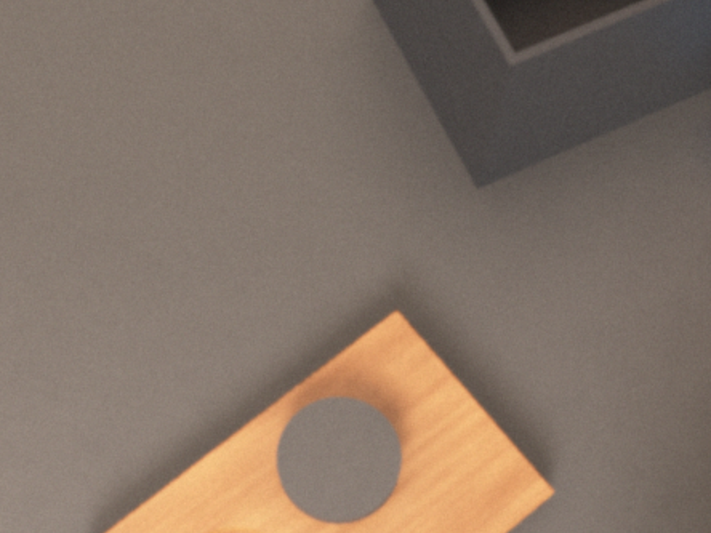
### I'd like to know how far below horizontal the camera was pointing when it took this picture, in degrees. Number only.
68

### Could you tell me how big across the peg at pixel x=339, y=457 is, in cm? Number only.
3.2

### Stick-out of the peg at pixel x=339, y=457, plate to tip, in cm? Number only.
0.6

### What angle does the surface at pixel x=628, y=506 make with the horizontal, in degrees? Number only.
0

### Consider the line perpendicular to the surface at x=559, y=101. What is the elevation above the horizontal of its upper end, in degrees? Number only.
0

